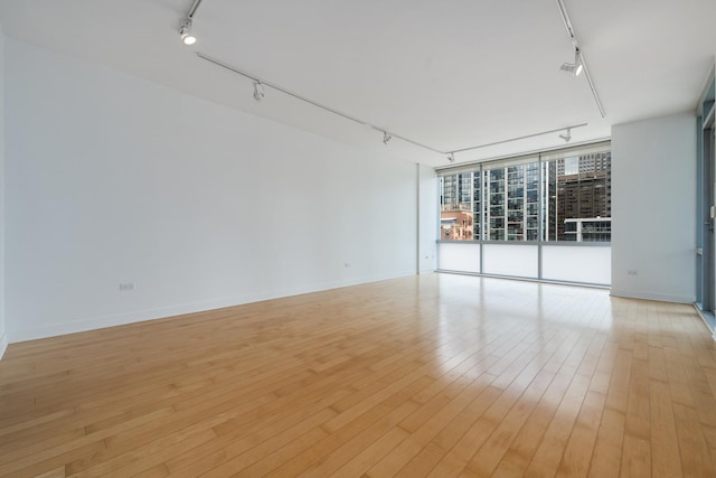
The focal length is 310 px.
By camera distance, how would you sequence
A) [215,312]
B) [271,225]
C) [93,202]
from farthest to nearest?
[271,225] > [215,312] > [93,202]

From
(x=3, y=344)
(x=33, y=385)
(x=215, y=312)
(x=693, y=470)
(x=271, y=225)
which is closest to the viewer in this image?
(x=693, y=470)

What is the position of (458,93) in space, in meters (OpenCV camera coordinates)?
(1.36, -1.98, 4.22)

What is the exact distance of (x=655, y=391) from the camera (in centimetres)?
228

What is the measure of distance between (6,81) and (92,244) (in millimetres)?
1816

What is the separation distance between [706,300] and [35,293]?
28.0 feet

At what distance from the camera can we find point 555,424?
6.17ft

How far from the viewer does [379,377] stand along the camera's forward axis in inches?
98.3

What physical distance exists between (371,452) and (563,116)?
5.64m

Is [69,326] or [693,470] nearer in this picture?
[693,470]

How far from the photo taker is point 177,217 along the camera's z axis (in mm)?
4328

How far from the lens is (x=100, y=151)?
12.2 feet

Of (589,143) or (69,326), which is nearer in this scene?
(69,326)

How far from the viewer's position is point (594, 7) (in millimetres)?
2617

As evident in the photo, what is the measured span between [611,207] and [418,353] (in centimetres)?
515

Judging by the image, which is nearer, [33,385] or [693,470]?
[693,470]

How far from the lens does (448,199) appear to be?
9.26m

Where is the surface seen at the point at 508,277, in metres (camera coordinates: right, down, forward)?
(3.80, 0.96, 7.85)

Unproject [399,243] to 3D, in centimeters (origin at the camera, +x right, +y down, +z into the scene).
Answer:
(110, 12, 814)

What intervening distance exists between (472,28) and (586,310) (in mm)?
4185

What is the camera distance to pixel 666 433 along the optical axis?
5.91 ft

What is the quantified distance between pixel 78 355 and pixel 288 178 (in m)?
3.76

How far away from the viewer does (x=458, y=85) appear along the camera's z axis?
3998 mm
